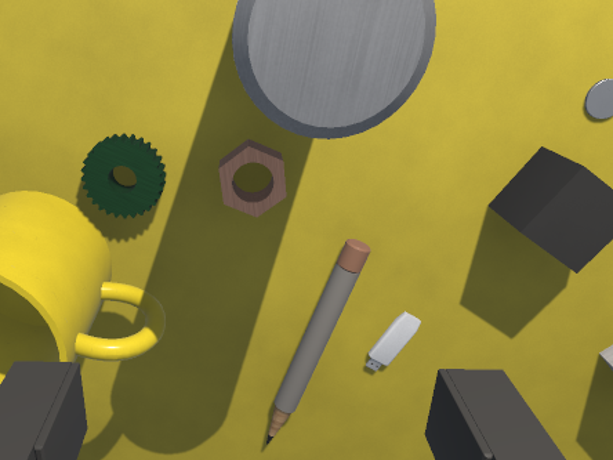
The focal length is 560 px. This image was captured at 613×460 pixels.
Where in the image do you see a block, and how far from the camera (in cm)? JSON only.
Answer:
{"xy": [563, 207], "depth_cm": 27.9}

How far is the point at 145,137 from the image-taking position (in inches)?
11.13

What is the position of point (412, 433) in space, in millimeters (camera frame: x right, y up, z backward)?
(68, -133, -372)

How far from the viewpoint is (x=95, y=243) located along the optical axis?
0.937ft

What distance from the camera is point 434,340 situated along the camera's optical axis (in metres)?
0.347

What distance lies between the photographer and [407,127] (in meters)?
0.297

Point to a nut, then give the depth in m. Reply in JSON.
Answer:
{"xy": [253, 198], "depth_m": 0.291}

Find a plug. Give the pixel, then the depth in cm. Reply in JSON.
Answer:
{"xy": [392, 340], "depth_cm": 33.8}

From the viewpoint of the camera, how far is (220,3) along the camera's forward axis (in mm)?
265

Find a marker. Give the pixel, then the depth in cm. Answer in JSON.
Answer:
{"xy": [319, 330], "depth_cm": 32.0}

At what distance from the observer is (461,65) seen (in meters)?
0.289

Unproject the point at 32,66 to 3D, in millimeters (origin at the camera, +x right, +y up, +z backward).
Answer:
(-134, 80, -264)

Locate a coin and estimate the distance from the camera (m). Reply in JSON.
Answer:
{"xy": [605, 98], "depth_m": 0.301}

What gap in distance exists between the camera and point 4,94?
26.7cm

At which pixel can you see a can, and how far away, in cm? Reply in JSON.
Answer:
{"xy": [334, 29], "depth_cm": 14.7}

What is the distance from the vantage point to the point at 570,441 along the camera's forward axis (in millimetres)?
387
